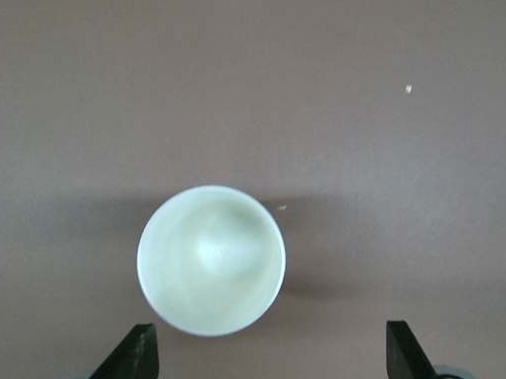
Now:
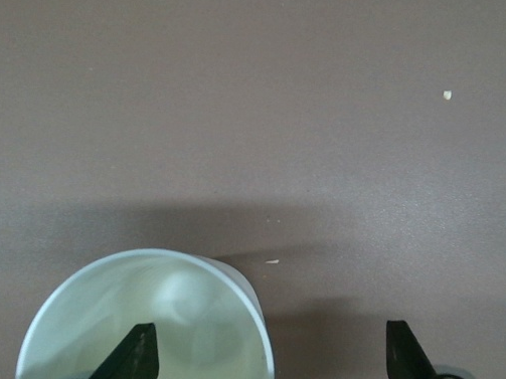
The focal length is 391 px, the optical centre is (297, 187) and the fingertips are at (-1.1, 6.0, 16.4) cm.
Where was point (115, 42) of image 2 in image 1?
[167, 45]
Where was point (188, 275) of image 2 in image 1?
[220, 226]
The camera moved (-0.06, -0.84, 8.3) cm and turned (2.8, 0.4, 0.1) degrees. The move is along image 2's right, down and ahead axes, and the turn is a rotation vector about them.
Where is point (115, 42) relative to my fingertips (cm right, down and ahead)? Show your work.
In image 1: (167, 45)
Lens distortion: small
Corrected for the turn = (167, 45) rotated by (-2.8, -0.4, -0.1) degrees = (166, 66)
Shift in x = 166 - 115 = 51 px
Pixels from centre = 166 - 297 = -131 px
Depth = (focal length * move right - pixels from centre * move ahead) / shift = (391 * (-0.06) - (-131) * 8.3) / 51 = (-23.46 - (-1087.3)) / 51 = 1063.84 / 51 = 20.9 cm
Right of the camera: about -9.9 cm
Down from the camera: about -7.9 cm
From the fingertips = (right, down, depth) - fingertips = (-9.9, -7.9, 20.9) - (-1.1, 6.0, 16.4) = (-8.8, -13.9, 4.5) cm
Would the fingertips close on that exact spot? no
